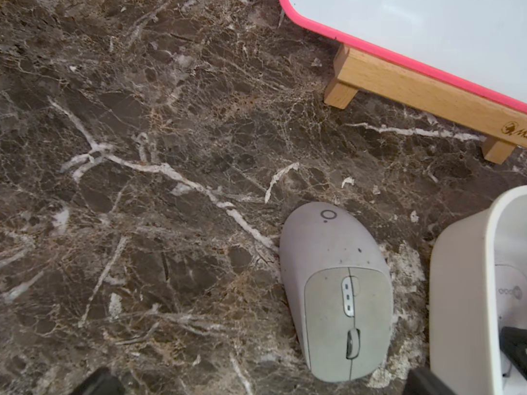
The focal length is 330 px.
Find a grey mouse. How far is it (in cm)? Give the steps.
Location: (335, 269)
Edges: (289, 302), (389, 275)
Span in pixels = √((389 - 289)² + (302 - 275)²) = 104 px
Real span ≈ 6.4 cm
Distance from the camera = focal length · real span / span in pixels = 330 · 6.4 / 104 = 20.3 cm
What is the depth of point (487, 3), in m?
0.20
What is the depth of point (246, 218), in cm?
22.8
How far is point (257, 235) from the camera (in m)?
0.23
